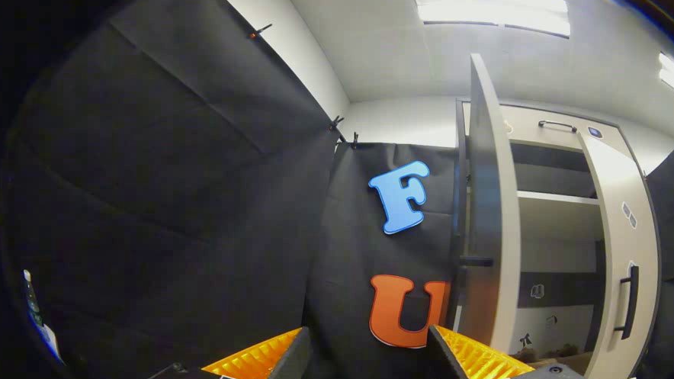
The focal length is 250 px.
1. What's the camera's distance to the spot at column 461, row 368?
69 mm
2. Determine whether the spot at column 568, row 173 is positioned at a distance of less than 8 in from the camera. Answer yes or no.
no
